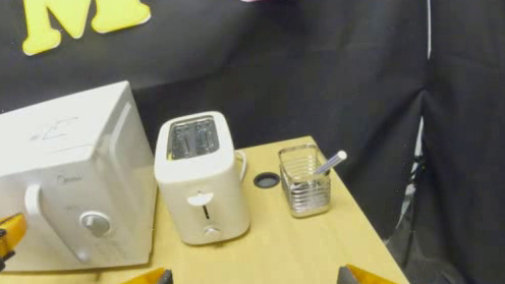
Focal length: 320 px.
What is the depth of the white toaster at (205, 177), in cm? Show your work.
True span ≈ 12.8 cm
Edge pixels: (159, 187), (244, 170)
Apparent span = √((244 - 159)² + (187 - 170)²) = 87 px
Depth = focal length · true span / apparent span = 320 · 12.8 / 87 = 47.1 cm
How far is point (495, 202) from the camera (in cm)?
63.7
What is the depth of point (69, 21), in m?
0.68
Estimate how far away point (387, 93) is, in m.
0.84
